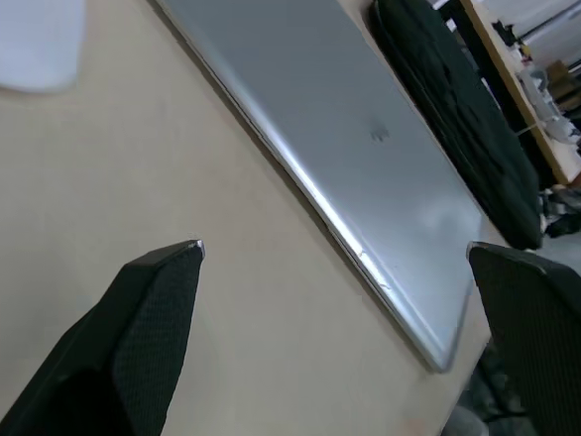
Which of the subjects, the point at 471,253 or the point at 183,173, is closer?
the point at 471,253

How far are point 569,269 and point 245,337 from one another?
129mm

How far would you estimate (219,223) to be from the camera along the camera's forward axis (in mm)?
192

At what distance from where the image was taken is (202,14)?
0.240 meters

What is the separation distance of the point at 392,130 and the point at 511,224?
0.822 feet

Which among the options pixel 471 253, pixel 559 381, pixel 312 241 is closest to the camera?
pixel 559 381

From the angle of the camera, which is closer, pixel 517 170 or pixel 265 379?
pixel 265 379

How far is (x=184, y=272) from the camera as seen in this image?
0.089 m

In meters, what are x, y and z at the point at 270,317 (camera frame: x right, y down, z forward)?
(-0.010, 0.047, 0.185)

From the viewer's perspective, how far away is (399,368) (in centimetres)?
23.0

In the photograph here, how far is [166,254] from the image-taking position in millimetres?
85

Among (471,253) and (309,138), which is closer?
(471,253)

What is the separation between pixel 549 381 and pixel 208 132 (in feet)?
0.629

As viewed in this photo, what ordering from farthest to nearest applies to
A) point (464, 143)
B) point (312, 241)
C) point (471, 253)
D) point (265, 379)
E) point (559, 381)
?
point (464, 143) > point (312, 241) > point (265, 379) > point (471, 253) > point (559, 381)

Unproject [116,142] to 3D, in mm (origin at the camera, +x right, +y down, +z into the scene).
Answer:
(-78, -34, 176)

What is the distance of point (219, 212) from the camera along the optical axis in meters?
0.196

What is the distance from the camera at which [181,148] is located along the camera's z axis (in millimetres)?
200

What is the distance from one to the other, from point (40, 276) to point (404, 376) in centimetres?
19.4

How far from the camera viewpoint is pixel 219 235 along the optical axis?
7.41 inches

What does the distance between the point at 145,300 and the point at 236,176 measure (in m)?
0.154

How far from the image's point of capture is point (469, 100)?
0.564 metres

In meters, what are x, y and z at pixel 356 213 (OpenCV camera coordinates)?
(0.043, -0.003, 0.258)

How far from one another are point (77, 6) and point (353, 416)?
0.242m
